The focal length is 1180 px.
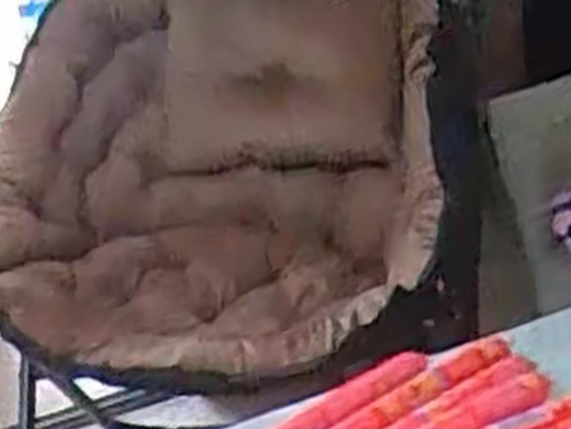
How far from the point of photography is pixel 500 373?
621 mm

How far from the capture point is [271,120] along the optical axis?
5.412 feet

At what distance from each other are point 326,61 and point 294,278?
0.298 meters

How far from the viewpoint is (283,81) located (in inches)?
64.57

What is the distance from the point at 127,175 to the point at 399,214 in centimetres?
40.0

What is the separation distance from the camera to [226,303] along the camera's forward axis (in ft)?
5.328

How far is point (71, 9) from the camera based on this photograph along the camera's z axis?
1564mm

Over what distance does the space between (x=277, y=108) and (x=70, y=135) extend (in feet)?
0.954

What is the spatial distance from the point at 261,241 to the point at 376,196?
17.5 centimetres

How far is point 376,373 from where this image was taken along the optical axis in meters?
0.653

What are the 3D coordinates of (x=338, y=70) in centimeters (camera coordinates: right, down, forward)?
(7.0, -19.3, 163.8)

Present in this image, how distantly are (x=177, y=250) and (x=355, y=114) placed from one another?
0.311 meters

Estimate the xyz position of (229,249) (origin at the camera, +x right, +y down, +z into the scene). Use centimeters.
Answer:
(-7.9, 4.9, 164.3)

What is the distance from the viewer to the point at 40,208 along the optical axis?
5.302 ft

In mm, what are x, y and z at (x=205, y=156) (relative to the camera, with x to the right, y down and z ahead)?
(-114, -80, 1676)

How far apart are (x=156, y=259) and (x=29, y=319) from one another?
28.6 cm

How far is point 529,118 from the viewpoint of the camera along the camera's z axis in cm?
154.7

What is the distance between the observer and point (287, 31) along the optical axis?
5.314 feet
